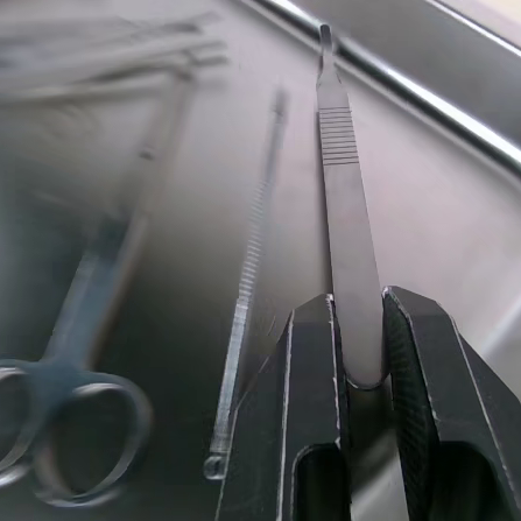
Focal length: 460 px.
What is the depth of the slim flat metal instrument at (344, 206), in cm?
11.2
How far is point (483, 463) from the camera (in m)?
0.06
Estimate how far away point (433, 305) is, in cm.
8.3
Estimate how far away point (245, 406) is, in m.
0.07
